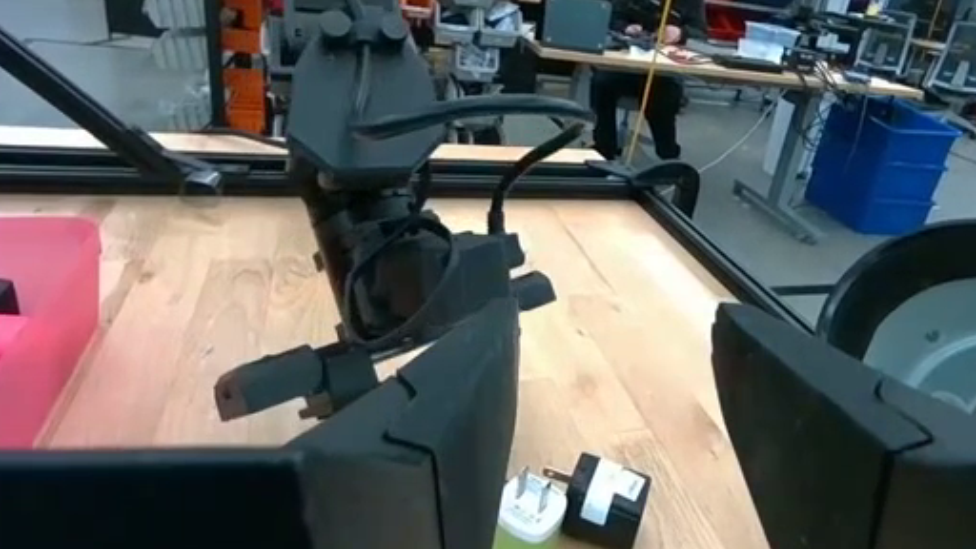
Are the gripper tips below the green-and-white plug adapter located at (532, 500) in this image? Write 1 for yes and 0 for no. 0
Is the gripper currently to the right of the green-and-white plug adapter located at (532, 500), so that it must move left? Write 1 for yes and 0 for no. 1
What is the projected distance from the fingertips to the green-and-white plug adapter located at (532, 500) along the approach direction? 12cm
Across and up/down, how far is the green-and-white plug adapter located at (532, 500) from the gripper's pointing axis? 2cm to the left, 17cm down
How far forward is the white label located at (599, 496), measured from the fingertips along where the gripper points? 13cm
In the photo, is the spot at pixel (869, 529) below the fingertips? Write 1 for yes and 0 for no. 1
